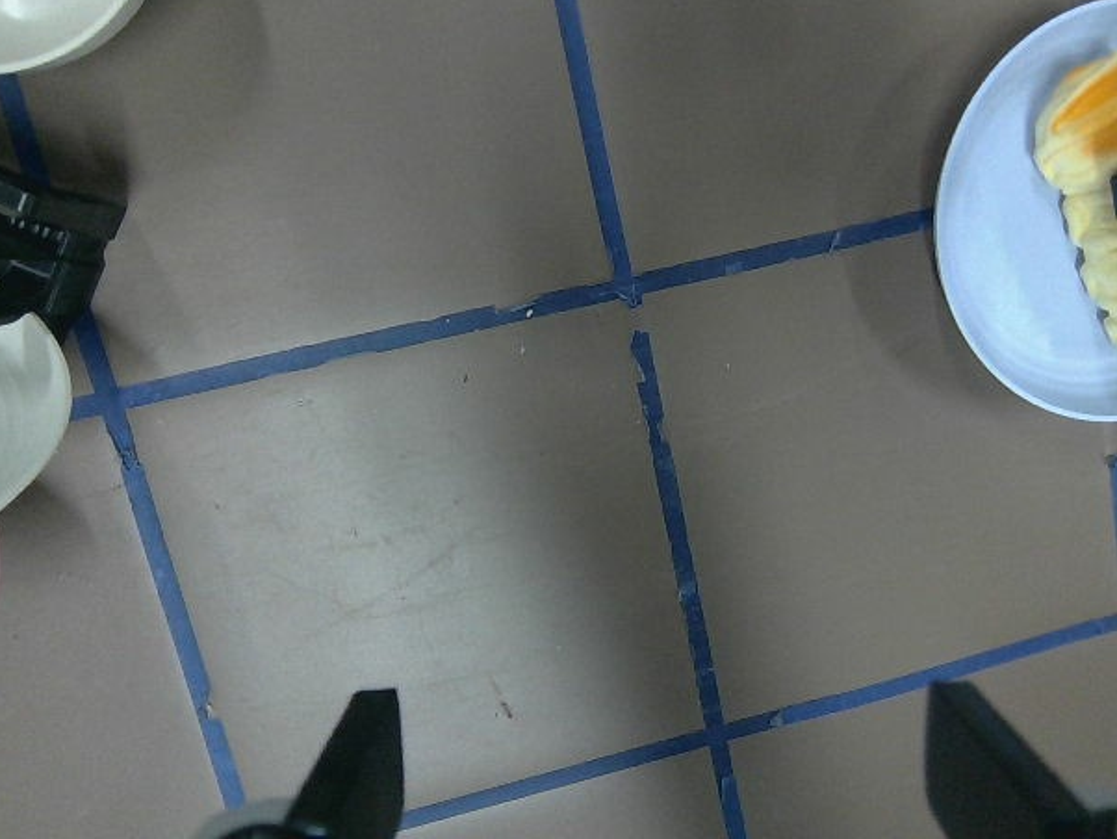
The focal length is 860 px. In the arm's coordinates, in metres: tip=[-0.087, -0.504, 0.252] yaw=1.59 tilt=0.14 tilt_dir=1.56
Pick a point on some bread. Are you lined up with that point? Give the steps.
Bread: pixel (1091, 218)
Spot straight below the gripper: (545, 454)
Offset right in the picture ≈ 0.262 m
Offset up in the picture ≈ 0.108 m
Picture right, in the arm's axes = (cos(yaw), sin(yaw)) = (cos(1.59), sin(1.59)) = (-0.019, 1.000)
Picture up, in the arm's axes = (-sin(yaw), cos(yaw)) = (-1.000, -0.019)
Move = offset right × picture right + offset up × picture up = 0.262 × (-0.019, 1.000) + 0.108 × (-1.000, -0.019) = (-0.113, 0.260) m
New position = tip + move = (-0.087, -0.504) + (-0.113, 0.260) = (-0.200, -0.244) m
Length of the move = √((-0.113)² + 0.260²) = 0.283 m
Lined up (within 0.02 m)? 0.283 ≥ 0.02, so no
